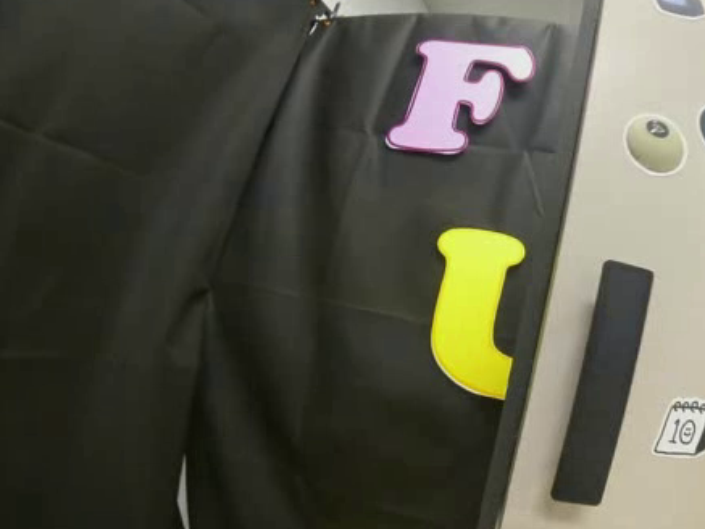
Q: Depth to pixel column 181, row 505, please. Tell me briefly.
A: It's roughly 111.0 centimetres from the lens.
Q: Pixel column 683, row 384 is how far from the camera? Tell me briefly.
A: Approximately 27.2 centimetres.
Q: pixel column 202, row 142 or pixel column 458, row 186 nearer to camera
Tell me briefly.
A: The closer one is pixel column 458, row 186.
